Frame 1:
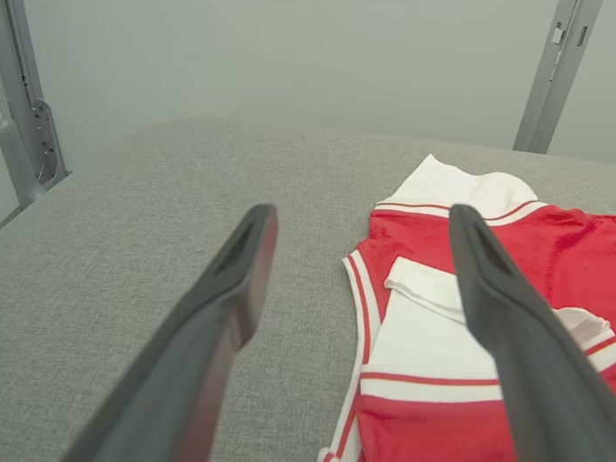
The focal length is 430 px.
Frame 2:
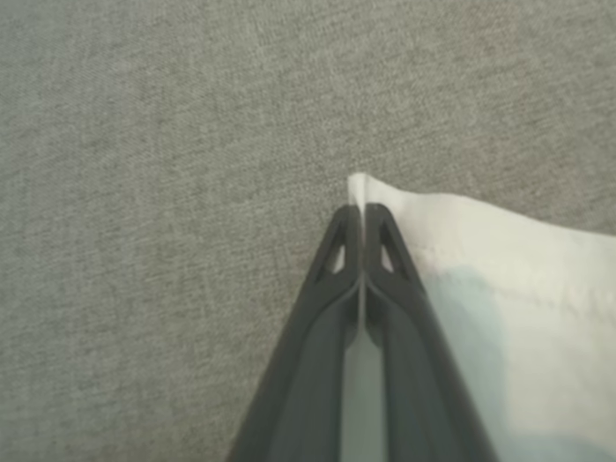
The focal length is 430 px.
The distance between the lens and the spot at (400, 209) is ten centimetres.
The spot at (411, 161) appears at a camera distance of ten centimetres.
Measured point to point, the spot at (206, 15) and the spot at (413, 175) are eight centimetres apart.
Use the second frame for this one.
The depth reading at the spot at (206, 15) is thirteen centimetres.
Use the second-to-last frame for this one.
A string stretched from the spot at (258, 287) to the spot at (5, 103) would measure ninety centimetres.
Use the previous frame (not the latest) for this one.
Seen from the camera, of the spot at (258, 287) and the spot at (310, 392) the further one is the spot at (310, 392).
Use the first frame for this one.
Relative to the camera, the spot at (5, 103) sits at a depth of seventy-eight centimetres.
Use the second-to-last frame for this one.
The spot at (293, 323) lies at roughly twenty-eight centimetres from the camera.
